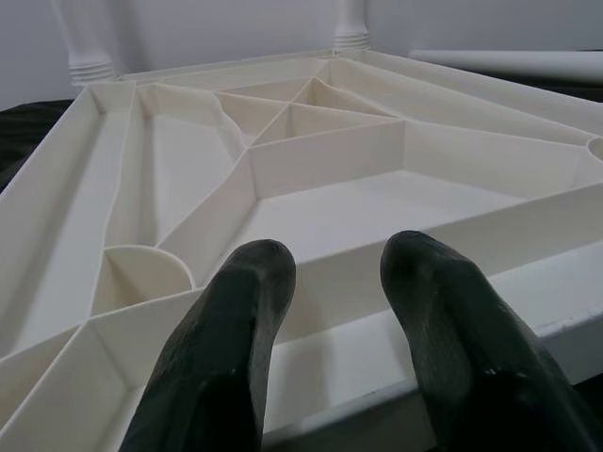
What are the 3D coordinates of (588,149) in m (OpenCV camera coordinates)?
(0.136, -0.036, 0.175)

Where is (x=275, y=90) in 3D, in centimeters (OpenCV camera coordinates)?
(-2.8, -13.2, 36.7)

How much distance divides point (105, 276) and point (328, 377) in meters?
0.075

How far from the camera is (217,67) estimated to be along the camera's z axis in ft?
1.490

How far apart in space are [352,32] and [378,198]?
1.261 ft

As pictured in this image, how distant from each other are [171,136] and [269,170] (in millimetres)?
131

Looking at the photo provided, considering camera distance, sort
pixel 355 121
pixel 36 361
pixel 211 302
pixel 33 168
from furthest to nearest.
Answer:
pixel 355 121 → pixel 33 168 → pixel 36 361 → pixel 211 302

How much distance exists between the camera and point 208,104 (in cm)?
32.3

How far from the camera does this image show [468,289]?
67 millimetres

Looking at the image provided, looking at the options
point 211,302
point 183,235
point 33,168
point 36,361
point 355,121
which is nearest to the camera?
point 211,302

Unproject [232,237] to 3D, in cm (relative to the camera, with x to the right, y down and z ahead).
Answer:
(-3.5, 0.6, 18.0)

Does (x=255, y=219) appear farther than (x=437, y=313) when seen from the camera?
Yes

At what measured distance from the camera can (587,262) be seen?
145mm

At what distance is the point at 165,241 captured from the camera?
127 millimetres

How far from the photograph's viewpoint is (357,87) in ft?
1.368

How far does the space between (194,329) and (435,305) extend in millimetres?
44

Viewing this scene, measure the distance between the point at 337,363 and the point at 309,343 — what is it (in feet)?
0.042

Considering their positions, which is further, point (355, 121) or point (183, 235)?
point (355, 121)

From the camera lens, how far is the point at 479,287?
67 mm

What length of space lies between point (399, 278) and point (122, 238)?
11.8 centimetres

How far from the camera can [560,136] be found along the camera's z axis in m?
0.207

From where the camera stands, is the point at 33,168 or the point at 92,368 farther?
the point at 33,168

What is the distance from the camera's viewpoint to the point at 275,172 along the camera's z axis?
221mm
